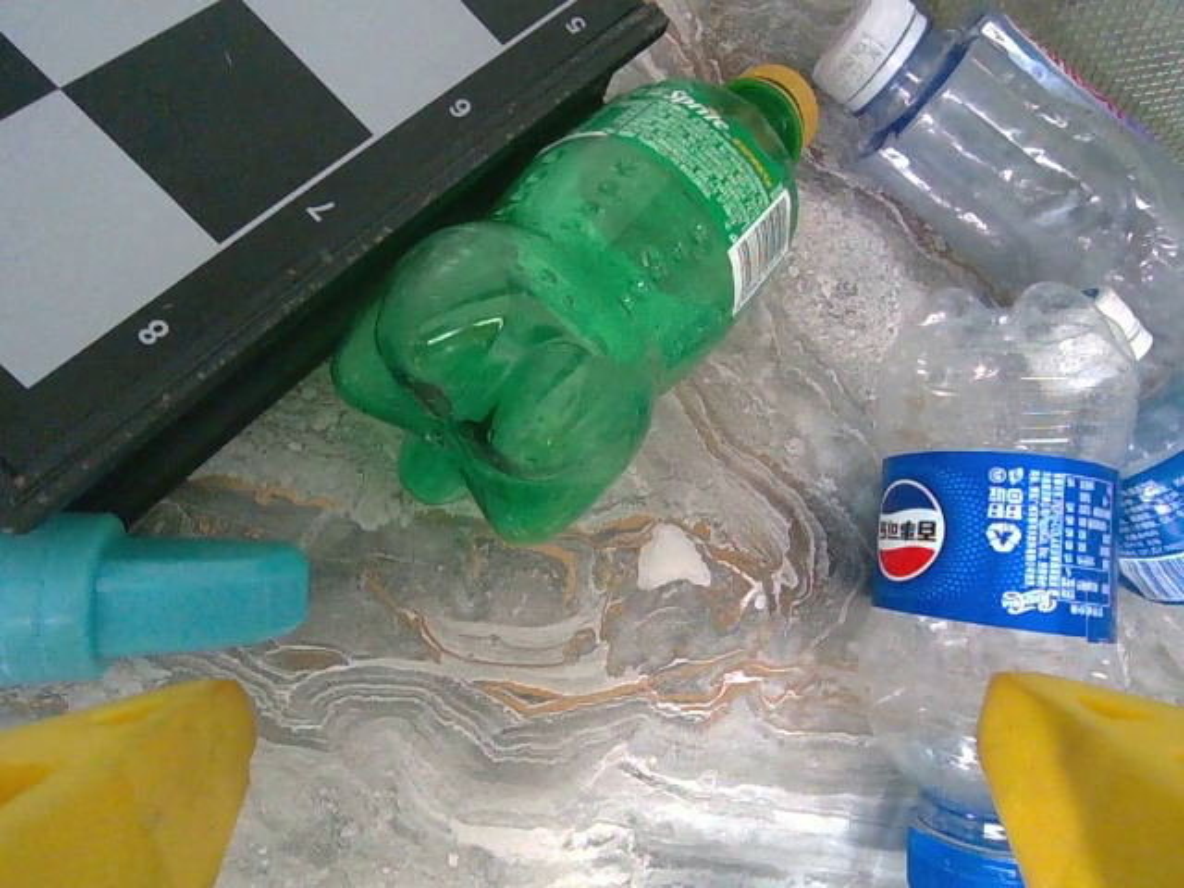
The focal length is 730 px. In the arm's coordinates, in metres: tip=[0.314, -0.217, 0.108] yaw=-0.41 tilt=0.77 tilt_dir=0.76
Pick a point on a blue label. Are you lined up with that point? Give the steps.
Blue label: at (999, 537)
Going straight down, the gripper lands at: (480, 679)
Offset right in the picture ≈ 0.111 m
Offset up in the picture ≈ 0.032 m
Picture right, in the arm's axes = (cos(yaw), sin(yaw)) = (cos(-0.41), sin(-0.41)) = (0.917, -0.399)
Picture up, in the arm's axes = (-sin(yaw), cos(yaw)) = (0.399, 0.917)
Move = offset right · picture right + offset up · picture up = 0.111 · (0.917, -0.399) + 0.032 · (0.399, 0.917) = (0.115, -0.015) m
Goal = tip + move = (0.314, -0.217) + (0.115, -0.015) = (0.429, -0.232) m
Distance to move = √(0.115² + (-0.015)²) = 0.116 m
Lined up (within 0.02 m)? 0.116 ≥ 0.02, so no
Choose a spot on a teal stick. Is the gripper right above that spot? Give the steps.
Teal stick: at (148, 596)
Going straight down, the gripper lands at: (480, 679)
Offset right in the picture ≈ -0.068 m
Offset up in the picture ≈ 0.018 m
Picture right, in the arm's axes = (cos(yaw), sin(yaw)) = (cos(-0.41), sin(-0.41)) = (0.917, -0.399)
Picture up, in the arm's axes = (-sin(yaw), cos(yaw)) = (0.399, 0.917)
Move = offset right · picture right + offset up · picture up = -0.068 · (0.917, -0.399) + 0.018 · (0.399, 0.917) = (-0.055, 0.044) m
Goal = tip + move = (0.314, -0.217) + (-0.055, 0.044) = (0.259, -0.173) m
Distance to move = √((-0.055)² + 0.044²) = 0.070 m
Lined up (within 0.02 m)? 0.070 ≥ 0.02, so no
